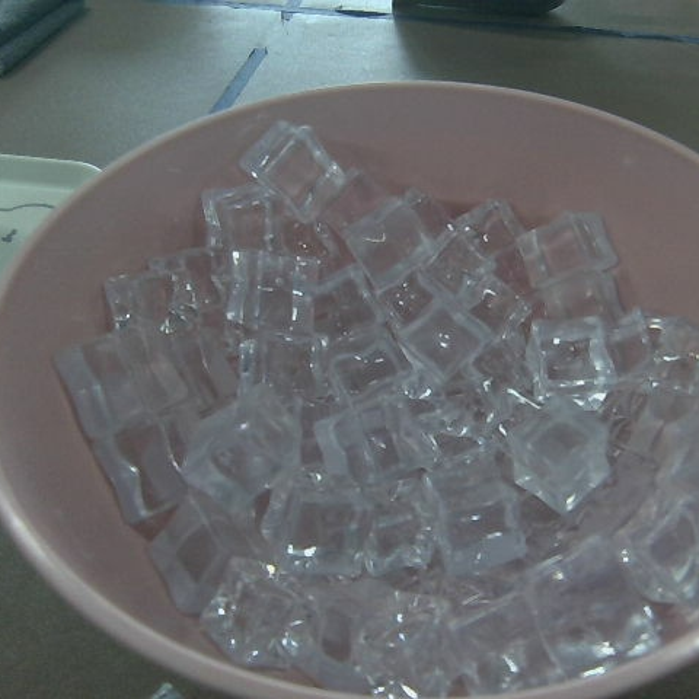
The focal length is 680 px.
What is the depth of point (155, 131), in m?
0.392
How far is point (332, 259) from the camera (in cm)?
23.0
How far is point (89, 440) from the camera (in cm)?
17.0
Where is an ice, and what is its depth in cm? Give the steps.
Position in the image: (289, 160)
Edge pixels: (263, 136), (331, 199)
Apparent size = √((331 − 263)² + (199 − 136)²) = 93 px
Physical size ≈ 3.0 cm
Distance = focal length × physical size / apparent size = 680 × 3.0 / 93 = 21.9 cm
